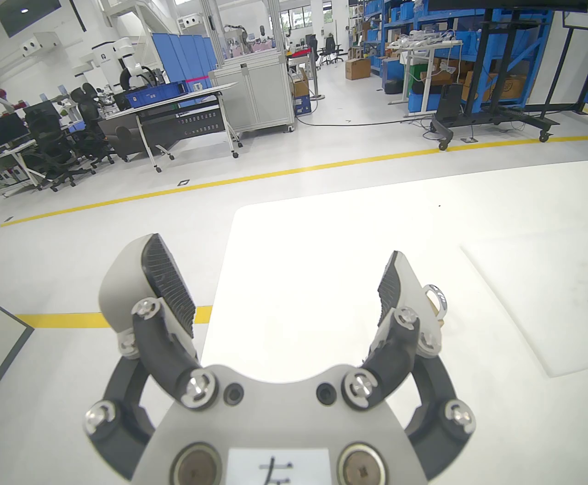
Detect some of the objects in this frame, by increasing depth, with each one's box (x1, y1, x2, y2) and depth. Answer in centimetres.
- white folding table: [202, 162, 588, 485]; 32.7 cm
- black rolling stand: [431, 9, 559, 150]; 194.2 cm
- cardboard box: [462, 71, 526, 102]; 197.9 cm
- blue plastic bin: [126, 81, 188, 107]; 222.3 cm
- white folding table: [388, 40, 463, 117]; 223.7 cm
- blue plastic bin: [408, 90, 441, 113]; 250.6 cm
- blue plastic bin: [400, 1, 414, 20]; 270.1 cm
- cardboard box: [291, 68, 309, 98]; 305.5 cm
- blue plastic bin: [390, 7, 401, 22]; 315.0 cm
- blue plastic bin: [294, 95, 311, 115]; 321.2 cm
- black office chair: [70, 83, 116, 169]; 322.1 cm
- cardboard box: [345, 58, 371, 80]; 428.7 cm

